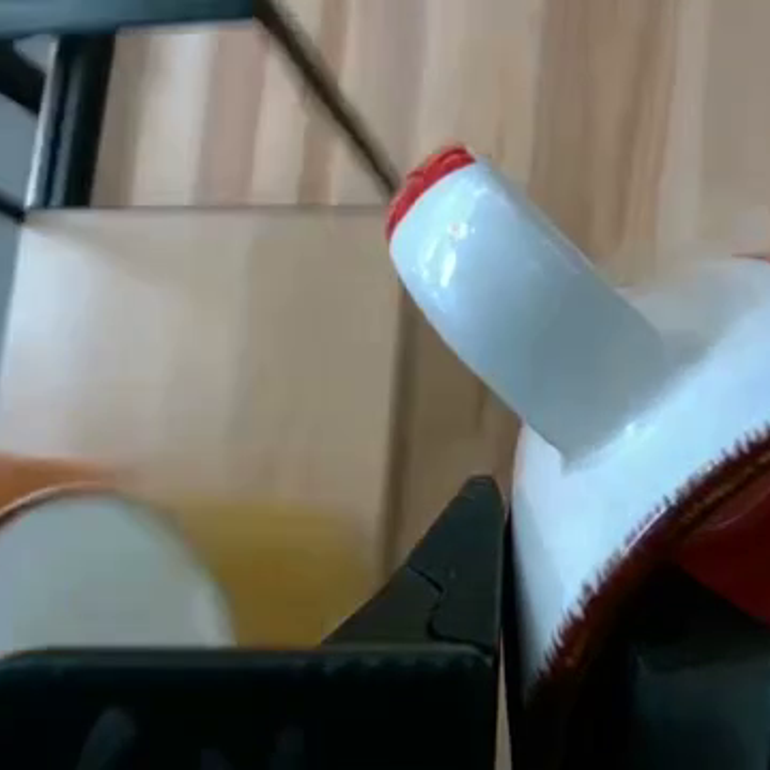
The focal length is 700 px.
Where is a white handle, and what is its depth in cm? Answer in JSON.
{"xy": [559, 345], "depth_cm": 6.7}
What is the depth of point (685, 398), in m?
0.067
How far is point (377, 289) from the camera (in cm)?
28.7
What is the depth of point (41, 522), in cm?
17.5
